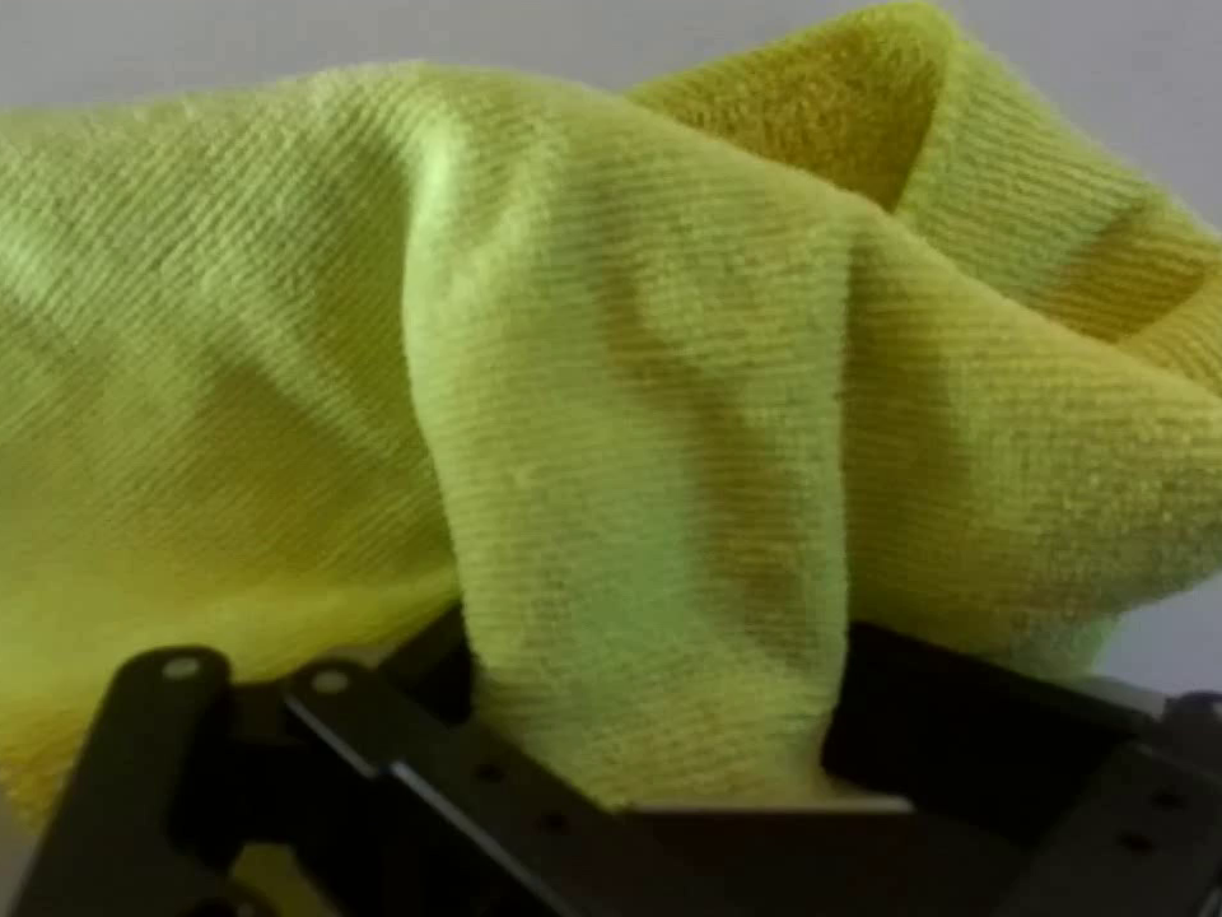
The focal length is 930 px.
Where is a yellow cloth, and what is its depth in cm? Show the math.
Location: (742, 354)
Edge pixels: (461, 69), (537, 754)
Size in the image = √((537 - 461)² + (754 - 69)²) = 689 px
Physical size ≈ 8.1 cm
Distance from the camera = focal length × physical size / size in the image = 930 × 8.1 / 689 = 10.9 cm
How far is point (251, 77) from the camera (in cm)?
15.8
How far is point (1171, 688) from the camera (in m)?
0.113
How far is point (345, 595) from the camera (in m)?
0.148
